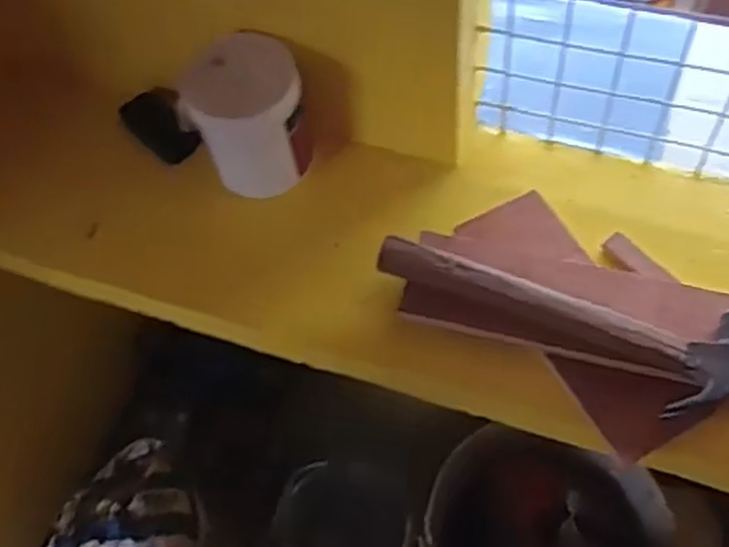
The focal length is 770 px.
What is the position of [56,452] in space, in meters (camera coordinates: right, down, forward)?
(-0.540, 0.314, 1.359)

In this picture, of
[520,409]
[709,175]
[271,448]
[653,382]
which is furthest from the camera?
[271,448]

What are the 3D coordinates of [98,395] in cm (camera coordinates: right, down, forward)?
(-48.7, 22.4, 142.0)

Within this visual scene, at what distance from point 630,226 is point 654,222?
26 mm

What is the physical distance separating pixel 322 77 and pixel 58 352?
737mm

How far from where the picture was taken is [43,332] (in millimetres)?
1248

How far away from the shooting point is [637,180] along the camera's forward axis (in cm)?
84.9

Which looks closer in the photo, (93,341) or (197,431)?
(93,341)

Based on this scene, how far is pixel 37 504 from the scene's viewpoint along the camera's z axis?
1.357 metres

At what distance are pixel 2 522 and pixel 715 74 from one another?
124.1 centimetres

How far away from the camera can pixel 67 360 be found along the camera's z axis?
131.7 cm

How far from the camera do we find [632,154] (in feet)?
2.805

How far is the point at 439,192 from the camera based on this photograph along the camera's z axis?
0.857 metres

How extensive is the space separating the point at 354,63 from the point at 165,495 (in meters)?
0.764

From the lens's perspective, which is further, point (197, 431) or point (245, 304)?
point (197, 431)

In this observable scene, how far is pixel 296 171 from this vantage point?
2.837 ft

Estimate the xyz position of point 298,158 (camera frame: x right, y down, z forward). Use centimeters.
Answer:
(-7.2, -12.8, 85.6)

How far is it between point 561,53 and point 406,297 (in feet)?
0.947

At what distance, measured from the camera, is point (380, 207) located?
33.31 inches

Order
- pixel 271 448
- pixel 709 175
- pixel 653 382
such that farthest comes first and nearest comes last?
pixel 271 448 → pixel 709 175 → pixel 653 382

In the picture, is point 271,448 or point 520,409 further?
point 271,448

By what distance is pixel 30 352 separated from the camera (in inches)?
48.50

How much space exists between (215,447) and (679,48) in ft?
3.753
